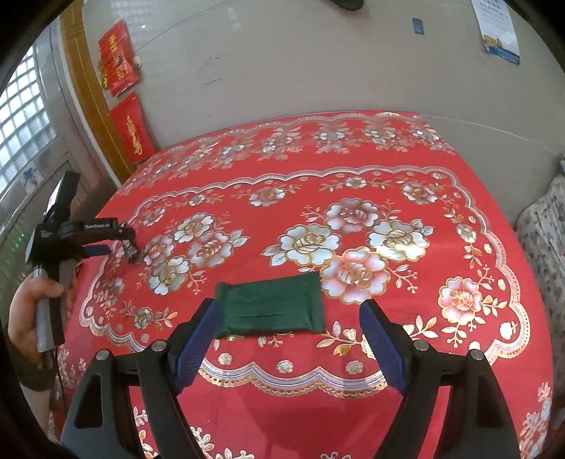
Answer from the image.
Question: Could you check which is nearer to the camera, the surface at (178, 99) or the surface at (277, 189)?
Answer: the surface at (277, 189)

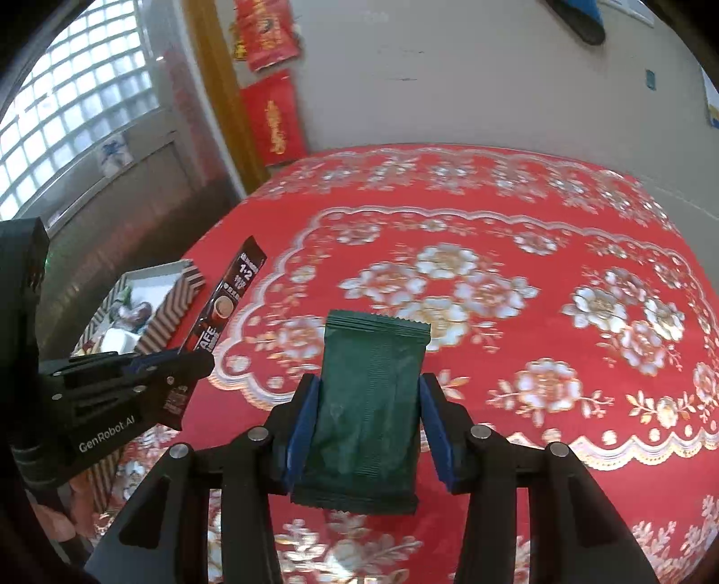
Question: Could you check which is nearer to the camera, the surface at (422, 340) or the surface at (198, 346)?
Answer: the surface at (422, 340)

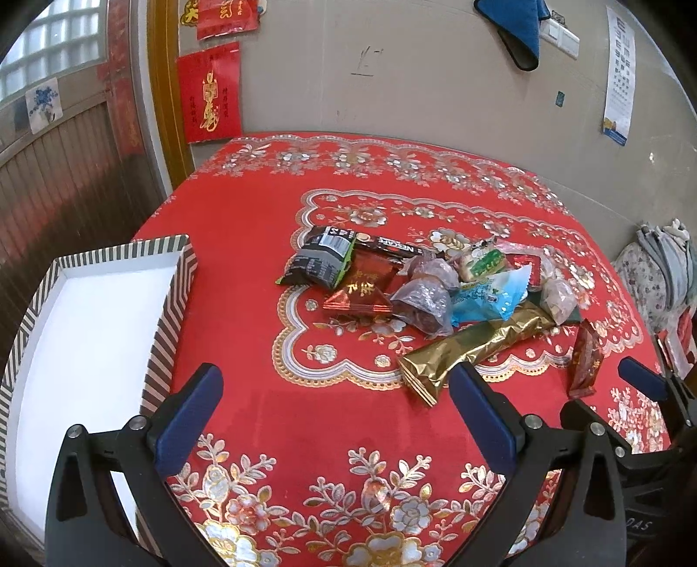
Question: Could you check which is nearer to the camera, the surface at (134, 254) or the surface at (254, 466)?
Answer: the surface at (254, 466)

